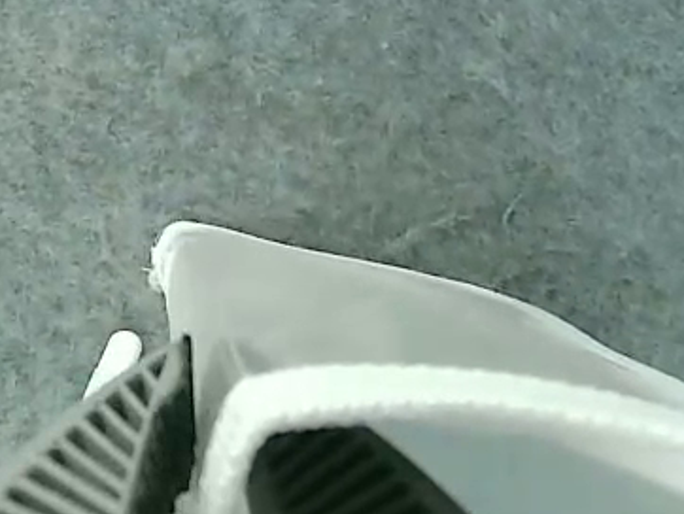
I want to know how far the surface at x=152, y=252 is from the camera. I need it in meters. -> It's 0.277 m away.
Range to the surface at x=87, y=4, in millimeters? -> The depth is 289 mm.
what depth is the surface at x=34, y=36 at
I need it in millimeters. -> I'd estimate 282 mm.
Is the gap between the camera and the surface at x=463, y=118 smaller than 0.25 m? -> no
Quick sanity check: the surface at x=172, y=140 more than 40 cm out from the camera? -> no
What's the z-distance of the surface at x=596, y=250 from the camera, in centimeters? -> 31.8 cm from the camera.
